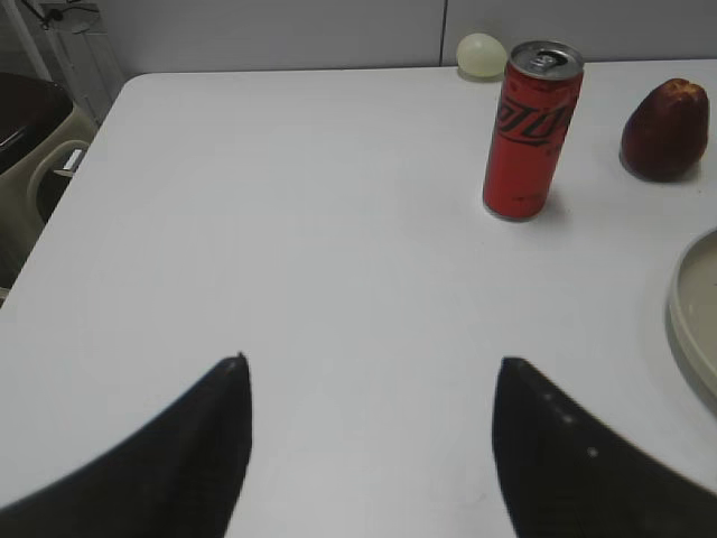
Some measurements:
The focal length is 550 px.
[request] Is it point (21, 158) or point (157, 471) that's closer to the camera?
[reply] point (157, 471)
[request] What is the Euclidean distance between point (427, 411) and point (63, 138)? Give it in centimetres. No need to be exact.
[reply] ~55 cm
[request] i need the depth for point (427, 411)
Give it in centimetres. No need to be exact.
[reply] ~37 cm
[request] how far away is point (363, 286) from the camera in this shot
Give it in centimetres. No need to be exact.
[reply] ~44 cm
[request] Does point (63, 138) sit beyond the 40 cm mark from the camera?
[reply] yes
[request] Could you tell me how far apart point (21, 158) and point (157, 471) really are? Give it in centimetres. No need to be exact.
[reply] ~66 cm
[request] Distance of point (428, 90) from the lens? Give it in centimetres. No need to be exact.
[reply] ~66 cm
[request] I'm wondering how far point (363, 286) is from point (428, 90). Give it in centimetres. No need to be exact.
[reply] ~32 cm
